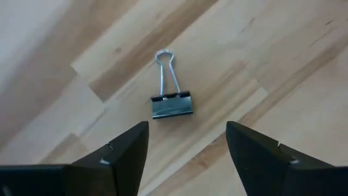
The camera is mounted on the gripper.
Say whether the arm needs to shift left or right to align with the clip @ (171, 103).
left
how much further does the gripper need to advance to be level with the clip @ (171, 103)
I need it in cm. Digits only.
5.1
